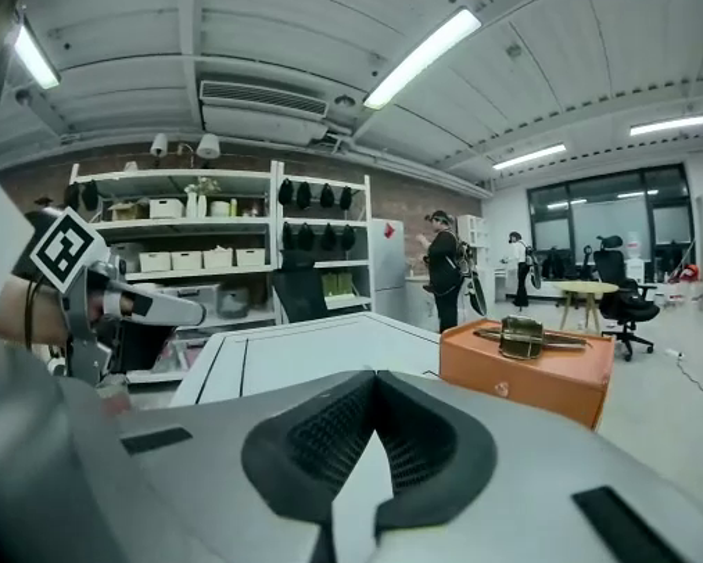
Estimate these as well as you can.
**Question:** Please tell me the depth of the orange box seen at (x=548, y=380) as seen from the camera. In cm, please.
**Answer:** 15.8 centimeters

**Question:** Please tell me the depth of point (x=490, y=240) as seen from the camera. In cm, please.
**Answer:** 428.3 centimeters

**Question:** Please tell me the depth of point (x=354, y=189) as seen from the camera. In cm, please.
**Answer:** 216.9 centimeters

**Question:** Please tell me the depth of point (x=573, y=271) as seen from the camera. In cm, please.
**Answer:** 273.0 centimeters

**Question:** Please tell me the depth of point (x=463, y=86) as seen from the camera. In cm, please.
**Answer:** 150.4 centimeters

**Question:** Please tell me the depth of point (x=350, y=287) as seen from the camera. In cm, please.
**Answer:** 243.6 centimeters

